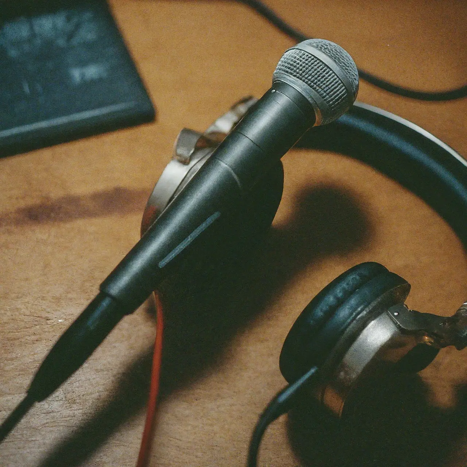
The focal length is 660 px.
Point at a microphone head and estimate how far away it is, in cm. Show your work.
Pixel: (321, 77)
Edges: (291, 48), (350, 107)
Span in pixels = sqrt((350 - 291)^2 + (107 - 48)^2) = 83 px
True span: about 5.0 cm
Depth = focal length * true span / span in pixels = 660 * 5.0 / 83 = 39.8 cm
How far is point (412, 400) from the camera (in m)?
0.437
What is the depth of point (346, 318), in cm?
39.1
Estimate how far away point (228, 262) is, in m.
0.442
